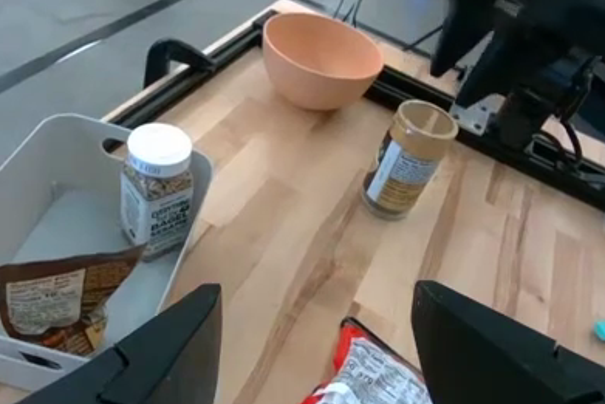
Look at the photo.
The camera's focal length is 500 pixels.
are my fingertips right of the brown packet? (yes/no)
=> Yes.
Measured against the brown packet, does the small jar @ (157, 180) sit left or right in the frame?
=> right
Direction in the image for moving the small jar to the brown packet? Answer up or down.
=> down
